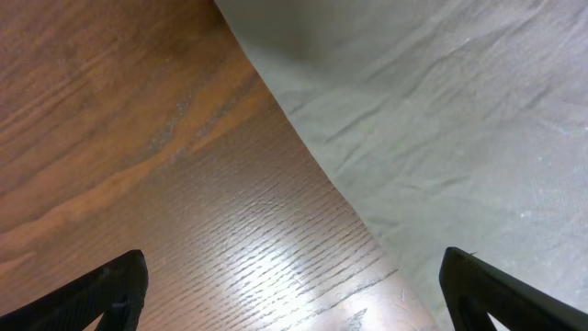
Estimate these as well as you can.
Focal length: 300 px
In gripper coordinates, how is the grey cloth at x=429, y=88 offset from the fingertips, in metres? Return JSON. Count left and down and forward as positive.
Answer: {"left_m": -0.088, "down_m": -0.036, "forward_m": 0.123}
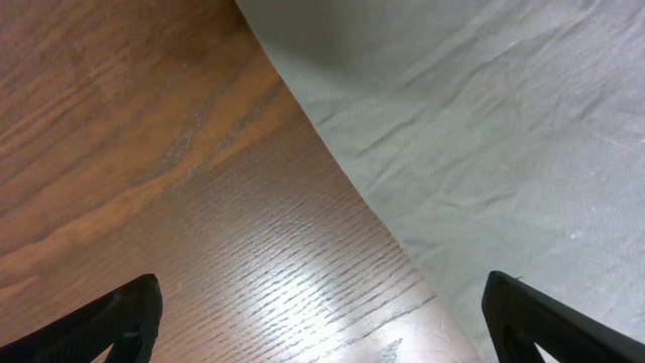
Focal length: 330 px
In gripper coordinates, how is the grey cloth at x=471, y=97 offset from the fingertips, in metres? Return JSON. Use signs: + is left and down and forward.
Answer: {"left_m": -0.088, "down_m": -0.036, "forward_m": 0.123}
